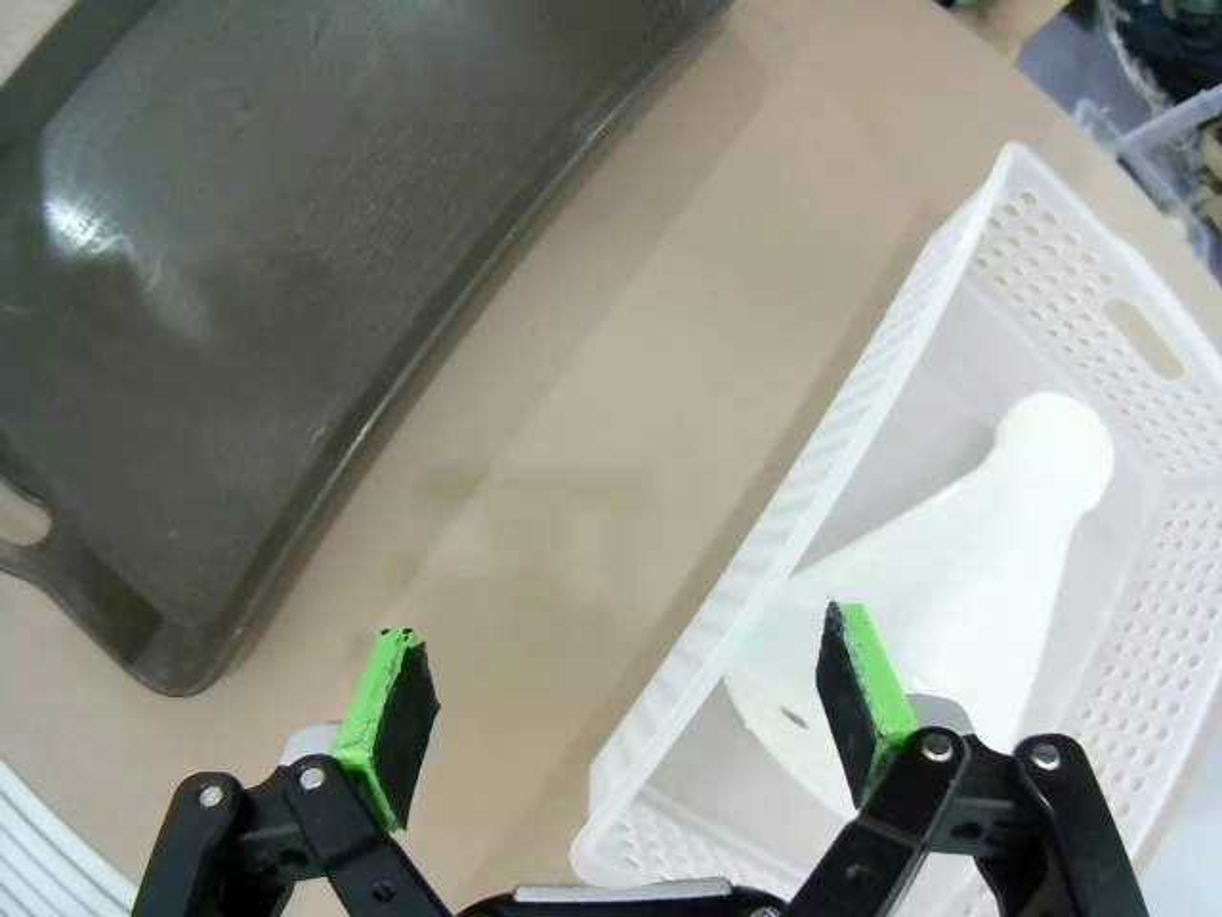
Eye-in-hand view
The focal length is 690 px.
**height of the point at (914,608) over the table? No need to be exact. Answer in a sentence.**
Its height is 7cm.

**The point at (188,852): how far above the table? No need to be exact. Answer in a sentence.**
It's 17cm up.

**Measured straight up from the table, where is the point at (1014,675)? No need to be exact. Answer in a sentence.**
Its height is 7cm.

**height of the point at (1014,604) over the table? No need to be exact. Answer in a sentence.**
It's 7cm up.

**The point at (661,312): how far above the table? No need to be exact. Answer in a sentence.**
It's 0cm up.

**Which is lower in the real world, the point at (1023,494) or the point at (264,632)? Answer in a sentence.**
The point at (264,632) is lower.

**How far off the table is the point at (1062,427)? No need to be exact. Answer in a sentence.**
Its height is 5cm.

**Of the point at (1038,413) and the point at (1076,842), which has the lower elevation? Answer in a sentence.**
The point at (1038,413) is lower.

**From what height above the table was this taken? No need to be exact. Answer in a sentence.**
The camera is at 25cm.

